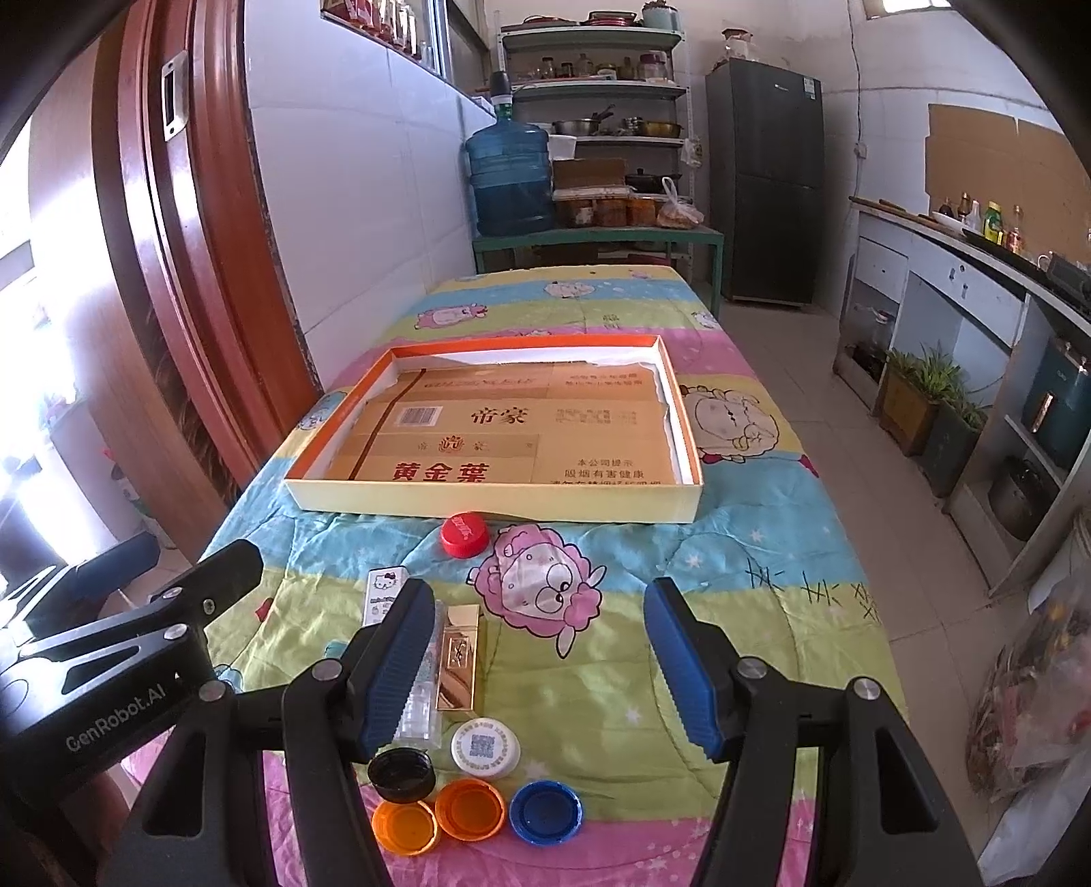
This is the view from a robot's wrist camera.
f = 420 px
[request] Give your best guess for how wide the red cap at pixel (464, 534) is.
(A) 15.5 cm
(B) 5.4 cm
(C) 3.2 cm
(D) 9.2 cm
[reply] (C)
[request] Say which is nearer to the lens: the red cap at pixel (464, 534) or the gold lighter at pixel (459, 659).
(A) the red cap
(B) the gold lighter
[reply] (B)
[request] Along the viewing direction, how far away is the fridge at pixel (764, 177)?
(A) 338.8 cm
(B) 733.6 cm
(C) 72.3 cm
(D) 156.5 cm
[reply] (D)
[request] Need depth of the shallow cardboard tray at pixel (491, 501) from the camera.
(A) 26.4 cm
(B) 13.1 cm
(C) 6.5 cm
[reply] (A)
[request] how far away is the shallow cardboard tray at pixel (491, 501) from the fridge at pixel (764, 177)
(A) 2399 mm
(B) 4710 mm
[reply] (A)
